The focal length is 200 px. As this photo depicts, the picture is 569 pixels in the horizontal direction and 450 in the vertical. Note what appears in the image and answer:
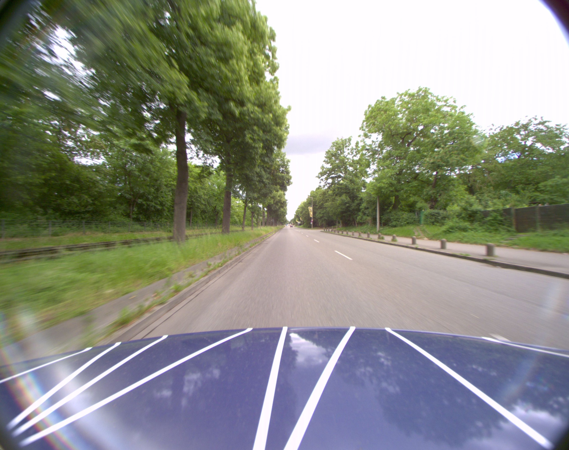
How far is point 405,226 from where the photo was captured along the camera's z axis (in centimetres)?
2252

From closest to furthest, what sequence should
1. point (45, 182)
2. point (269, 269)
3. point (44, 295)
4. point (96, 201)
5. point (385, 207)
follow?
point (44, 295) < point (269, 269) < point (45, 182) < point (96, 201) < point (385, 207)

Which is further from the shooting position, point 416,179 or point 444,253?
point 416,179

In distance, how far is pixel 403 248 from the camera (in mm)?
13352

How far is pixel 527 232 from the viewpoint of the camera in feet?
35.6

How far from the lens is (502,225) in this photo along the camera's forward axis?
1251cm

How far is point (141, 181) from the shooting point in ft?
83.7

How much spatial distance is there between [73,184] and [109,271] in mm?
19350

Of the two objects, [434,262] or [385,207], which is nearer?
[434,262]

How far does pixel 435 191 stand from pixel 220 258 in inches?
845

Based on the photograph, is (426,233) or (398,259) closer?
(398,259)

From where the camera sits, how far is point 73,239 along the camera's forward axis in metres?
16.0

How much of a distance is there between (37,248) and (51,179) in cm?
777

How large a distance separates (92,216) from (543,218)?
3352cm

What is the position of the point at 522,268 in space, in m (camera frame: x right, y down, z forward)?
(8.18, 1.42, 6.89)

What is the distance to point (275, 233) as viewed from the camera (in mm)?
38058

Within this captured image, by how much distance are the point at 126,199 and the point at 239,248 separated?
84.6ft

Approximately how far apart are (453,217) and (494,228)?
348 cm

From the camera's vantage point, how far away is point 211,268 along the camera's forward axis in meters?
6.91

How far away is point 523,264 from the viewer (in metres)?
7.52

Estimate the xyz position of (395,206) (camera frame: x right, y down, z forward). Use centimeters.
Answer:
(1527, -289, 2783)

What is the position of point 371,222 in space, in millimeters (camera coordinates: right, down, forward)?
(13887, -709, 32394)

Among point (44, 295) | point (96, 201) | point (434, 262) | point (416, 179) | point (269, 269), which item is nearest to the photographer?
point (44, 295)
